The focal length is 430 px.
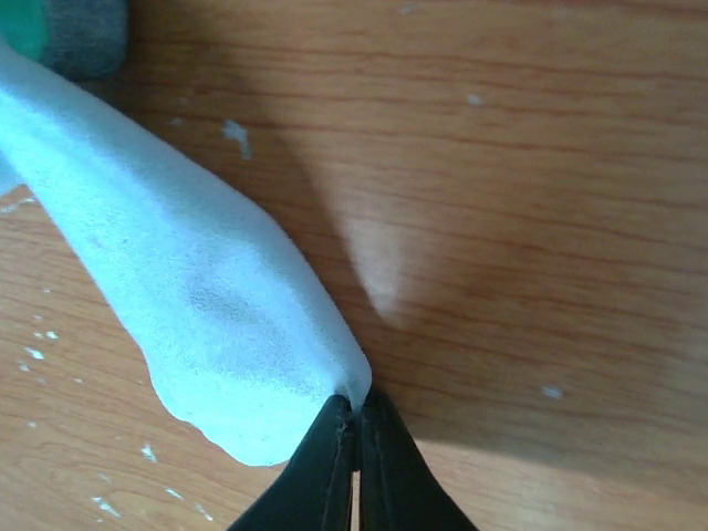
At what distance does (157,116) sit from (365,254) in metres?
0.05

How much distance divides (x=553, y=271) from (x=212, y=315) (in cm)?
6.5

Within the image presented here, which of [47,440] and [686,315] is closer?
[686,315]

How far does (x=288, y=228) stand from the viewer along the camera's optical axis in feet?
0.28

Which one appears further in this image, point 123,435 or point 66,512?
point 66,512

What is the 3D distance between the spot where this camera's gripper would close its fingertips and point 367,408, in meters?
0.02

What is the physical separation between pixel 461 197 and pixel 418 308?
0.02m

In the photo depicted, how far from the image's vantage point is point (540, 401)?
8.1cm

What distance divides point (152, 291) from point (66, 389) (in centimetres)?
8.1

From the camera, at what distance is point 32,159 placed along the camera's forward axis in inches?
2.92

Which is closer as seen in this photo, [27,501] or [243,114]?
[243,114]

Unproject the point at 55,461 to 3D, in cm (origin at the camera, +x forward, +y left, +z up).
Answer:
(16.6, 11.6, -7.7)

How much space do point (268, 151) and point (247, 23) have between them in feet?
0.07

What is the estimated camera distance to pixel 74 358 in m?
0.13

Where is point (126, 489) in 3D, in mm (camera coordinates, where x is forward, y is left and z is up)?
(155, 82, -82)

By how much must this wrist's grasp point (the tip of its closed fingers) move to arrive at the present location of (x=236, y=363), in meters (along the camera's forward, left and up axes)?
(0.000, 0.027, 0.010)

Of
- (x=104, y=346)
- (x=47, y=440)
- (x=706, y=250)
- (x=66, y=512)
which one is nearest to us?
(x=706, y=250)

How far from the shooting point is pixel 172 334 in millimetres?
97

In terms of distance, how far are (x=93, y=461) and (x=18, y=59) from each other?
0.14 m

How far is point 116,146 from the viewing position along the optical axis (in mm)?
72

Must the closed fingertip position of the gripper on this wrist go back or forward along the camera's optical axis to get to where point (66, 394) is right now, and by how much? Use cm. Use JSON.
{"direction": "forward", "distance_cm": 4.6}

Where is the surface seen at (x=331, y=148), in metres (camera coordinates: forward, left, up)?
(0.075, 0.004, 0.020)

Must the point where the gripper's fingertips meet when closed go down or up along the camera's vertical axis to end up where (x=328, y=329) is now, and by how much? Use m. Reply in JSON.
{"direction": "up", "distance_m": 0.020}

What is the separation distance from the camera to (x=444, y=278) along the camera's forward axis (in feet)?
0.25

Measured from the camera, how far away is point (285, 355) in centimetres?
8.9

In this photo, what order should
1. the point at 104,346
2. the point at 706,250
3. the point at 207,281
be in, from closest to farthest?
the point at 706,250
the point at 207,281
the point at 104,346

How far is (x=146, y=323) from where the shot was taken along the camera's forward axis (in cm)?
9.8
